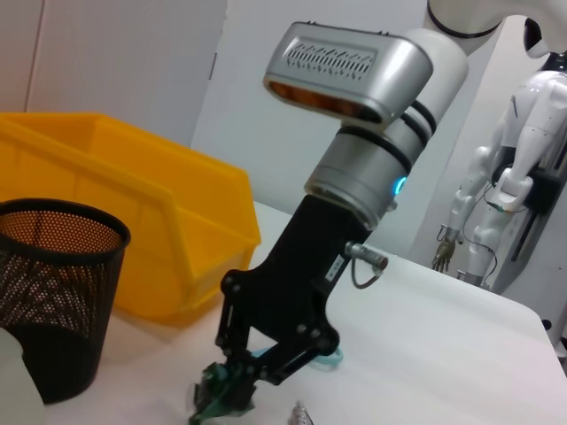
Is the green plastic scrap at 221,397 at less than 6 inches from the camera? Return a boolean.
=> false
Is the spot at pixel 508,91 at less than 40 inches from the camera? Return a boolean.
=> false
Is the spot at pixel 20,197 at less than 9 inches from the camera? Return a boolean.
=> false
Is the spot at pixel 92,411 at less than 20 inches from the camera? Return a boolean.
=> true
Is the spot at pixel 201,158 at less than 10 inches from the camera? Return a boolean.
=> false
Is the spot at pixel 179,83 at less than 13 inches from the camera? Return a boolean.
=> false
